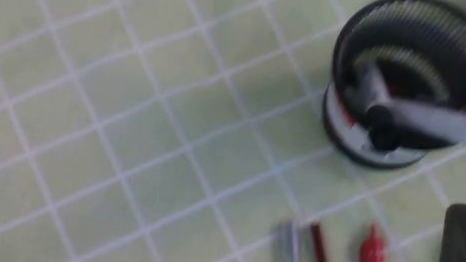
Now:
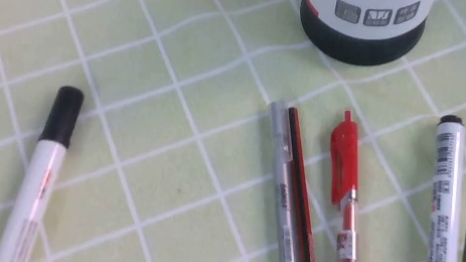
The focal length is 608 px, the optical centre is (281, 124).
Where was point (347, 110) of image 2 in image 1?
[373, 223]
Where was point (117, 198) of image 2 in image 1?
out of view
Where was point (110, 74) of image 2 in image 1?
[148, 191]
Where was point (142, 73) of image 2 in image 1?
[178, 188]
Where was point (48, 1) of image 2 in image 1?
[79, 112]
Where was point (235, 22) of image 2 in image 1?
[261, 127]
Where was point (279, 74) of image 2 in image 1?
[306, 183]
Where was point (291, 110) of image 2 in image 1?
[320, 225]
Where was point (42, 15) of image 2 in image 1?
[76, 129]
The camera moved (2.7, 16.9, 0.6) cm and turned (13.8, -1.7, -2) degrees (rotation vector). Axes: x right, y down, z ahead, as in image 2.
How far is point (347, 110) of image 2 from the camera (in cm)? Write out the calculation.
In image 1: (373, 223)
Lens distortion: small
Corrected for the turn = (373, 223) rotated by (-13.8, 1.7, 2) degrees = (393, 387)
Shift in y = 387 - 110 = 277 px
Pixels from centre = 387 - 124 = 263 px
Depth = (focal length × move down - pixels from centre × move ahead) / shift = (608 × 16.9 - 263 × 0.6) / 277 = (10275.2 - 157.8) / 277 = 10117.4 / 277 = 36.5 cm
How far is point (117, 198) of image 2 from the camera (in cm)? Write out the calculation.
In image 1: out of view, so can't triangulate
Estimated depth ≈ 34.2 cm
